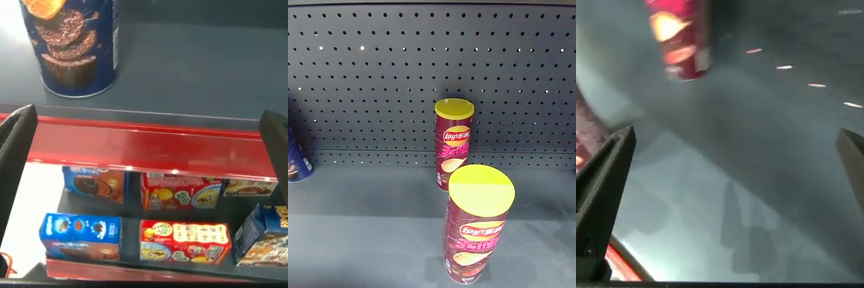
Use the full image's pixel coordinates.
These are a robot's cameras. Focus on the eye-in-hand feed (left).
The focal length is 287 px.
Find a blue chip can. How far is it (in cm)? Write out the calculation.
Position in the image: (68, 29)
Endpoints: (28, 35), (117, 35)
Size in the image = 117 − 28 = 89 px
Actual size ≈ 6.2 cm
Distance from the camera = focal length × actual size / size in the image = 287 × 6.2 / 89 = 20.0 cm
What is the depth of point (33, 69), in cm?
24.9
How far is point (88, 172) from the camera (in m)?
0.56
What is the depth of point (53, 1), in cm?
17.0
